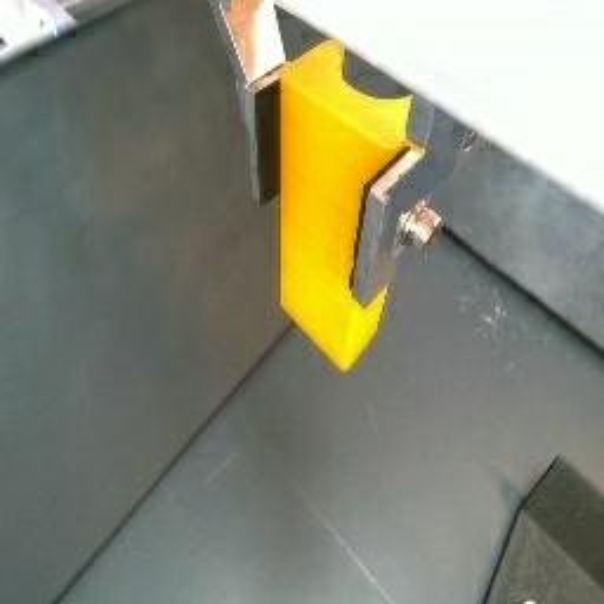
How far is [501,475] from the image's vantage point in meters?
0.286

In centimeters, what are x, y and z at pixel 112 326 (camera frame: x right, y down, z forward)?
(-12.1, 1.1, 24.3)

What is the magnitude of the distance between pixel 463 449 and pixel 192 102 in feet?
0.947

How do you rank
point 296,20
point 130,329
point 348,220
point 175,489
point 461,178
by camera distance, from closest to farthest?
point 348,220 → point 130,329 → point 175,489 → point 296,20 → point 461,178

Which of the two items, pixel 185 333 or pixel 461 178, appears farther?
pixel 461 178

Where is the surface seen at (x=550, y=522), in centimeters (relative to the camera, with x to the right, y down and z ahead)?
(18.3, 11.7, 26.1)

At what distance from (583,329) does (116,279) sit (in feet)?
1.285

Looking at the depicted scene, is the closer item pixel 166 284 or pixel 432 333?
pixel 166 284

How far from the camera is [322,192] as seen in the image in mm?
147

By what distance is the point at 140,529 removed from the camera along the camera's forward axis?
10.19 inches

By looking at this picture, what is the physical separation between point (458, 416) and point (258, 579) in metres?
0.184

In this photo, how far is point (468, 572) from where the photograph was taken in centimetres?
25.7

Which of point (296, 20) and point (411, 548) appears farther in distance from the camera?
point (296, 20)

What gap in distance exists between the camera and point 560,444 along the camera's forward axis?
11.77 inches

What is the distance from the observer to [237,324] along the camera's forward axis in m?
0.297

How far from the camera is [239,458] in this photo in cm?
28.3

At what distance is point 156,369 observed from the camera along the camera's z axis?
0.859 feet

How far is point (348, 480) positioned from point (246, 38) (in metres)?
0.236

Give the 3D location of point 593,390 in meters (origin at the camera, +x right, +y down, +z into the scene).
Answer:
(0.262, 0.057, 0.321)

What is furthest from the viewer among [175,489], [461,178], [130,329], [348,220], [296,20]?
[461,178]

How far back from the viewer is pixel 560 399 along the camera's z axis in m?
0.315

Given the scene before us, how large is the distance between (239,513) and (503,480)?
20.4 centimetres

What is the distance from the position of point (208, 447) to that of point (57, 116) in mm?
196
